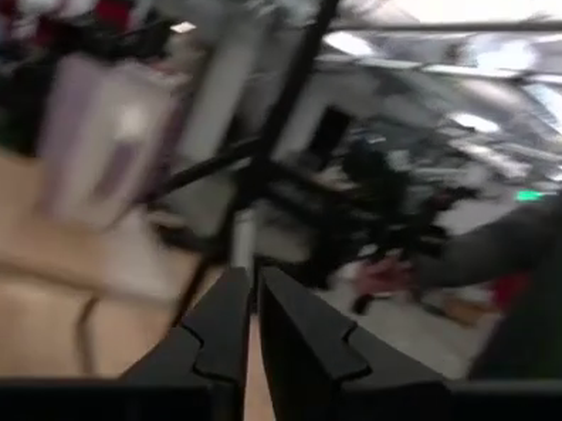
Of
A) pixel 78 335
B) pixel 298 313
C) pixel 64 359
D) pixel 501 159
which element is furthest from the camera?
pixel 501 159

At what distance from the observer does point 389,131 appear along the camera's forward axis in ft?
16.19

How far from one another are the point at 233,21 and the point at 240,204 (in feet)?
14.62

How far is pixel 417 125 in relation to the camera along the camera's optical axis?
4877mm

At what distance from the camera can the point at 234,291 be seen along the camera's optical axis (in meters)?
0.09

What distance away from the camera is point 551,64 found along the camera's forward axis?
173.01 inches

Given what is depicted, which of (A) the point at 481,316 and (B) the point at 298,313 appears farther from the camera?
(A) the point at 481,316

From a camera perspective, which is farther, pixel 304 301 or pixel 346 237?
pixel 346 237

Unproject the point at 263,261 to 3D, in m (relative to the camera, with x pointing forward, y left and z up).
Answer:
(0.930, 0.038, -0.103)

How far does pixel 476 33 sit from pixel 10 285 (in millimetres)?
4557

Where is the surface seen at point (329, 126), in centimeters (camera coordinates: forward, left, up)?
(498.3, -49.9, 88.5)

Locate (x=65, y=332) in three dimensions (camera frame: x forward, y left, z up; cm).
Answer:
(43.0, 21.3, -12.1)

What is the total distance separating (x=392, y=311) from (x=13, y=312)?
13.768 feet

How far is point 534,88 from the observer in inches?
180.11

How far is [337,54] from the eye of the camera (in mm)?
4908

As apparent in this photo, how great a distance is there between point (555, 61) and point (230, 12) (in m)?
3.05

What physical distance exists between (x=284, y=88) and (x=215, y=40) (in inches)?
171.33

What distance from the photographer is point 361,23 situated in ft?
15.61

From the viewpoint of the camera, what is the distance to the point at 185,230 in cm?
87.4

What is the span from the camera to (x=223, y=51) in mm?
4832

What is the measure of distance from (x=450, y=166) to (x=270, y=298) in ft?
16.58

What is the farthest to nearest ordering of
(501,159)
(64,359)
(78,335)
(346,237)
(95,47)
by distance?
(501,159) → (346,237) → (95,47) → (78,335) → (64,359)

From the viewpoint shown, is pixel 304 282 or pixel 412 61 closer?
pixel 304 282
